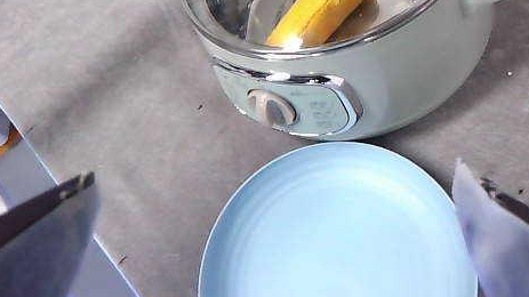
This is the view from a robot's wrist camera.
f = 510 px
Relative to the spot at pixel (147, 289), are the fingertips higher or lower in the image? higher
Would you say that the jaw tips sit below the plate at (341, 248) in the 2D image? no
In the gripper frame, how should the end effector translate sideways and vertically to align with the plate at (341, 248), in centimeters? 4.6 cm to the right; 18.5 cm down
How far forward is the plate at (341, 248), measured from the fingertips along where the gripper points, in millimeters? around 206 mm
